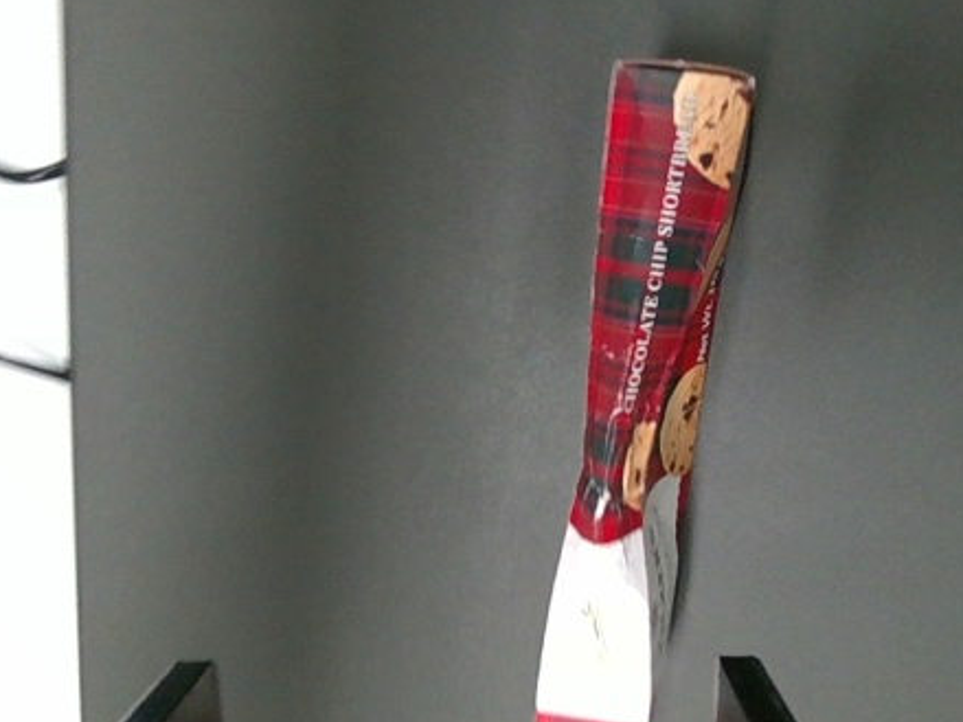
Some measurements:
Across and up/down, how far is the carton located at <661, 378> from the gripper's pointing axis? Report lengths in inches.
Move 2.1 in to the right and 1.5 in up.
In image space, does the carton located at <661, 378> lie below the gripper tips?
No.
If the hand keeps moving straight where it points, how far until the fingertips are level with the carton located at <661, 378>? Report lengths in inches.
Around 4.0 in to go.
